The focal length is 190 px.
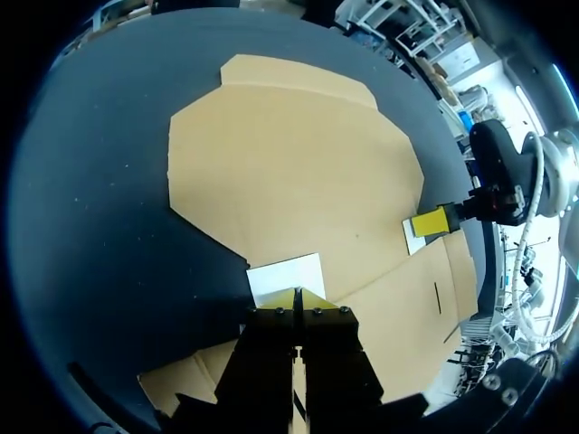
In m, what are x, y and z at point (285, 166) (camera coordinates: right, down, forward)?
(-0.008, -0.038, 0.124)

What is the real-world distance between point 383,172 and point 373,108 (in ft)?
0.331

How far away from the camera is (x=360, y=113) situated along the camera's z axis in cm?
18.0

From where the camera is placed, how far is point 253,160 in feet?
0.378

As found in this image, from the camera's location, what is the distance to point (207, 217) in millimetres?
97

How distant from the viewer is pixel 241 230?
104 millimetres

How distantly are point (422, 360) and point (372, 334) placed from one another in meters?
0.130

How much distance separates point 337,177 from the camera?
0.466 ft

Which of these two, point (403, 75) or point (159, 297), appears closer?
point (159, 297)

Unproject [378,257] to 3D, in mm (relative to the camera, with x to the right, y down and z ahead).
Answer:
(66, 28, 145)

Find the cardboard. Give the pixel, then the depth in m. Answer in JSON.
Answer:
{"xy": [457, 271], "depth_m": 0.197}

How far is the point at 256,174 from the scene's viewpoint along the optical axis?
0.375 ft

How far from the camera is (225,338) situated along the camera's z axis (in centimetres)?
8.7

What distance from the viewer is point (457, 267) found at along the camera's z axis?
0.647 feet

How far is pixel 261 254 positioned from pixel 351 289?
0.070 metres

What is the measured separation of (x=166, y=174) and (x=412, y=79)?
2.321ft

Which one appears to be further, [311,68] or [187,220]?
[311,68]
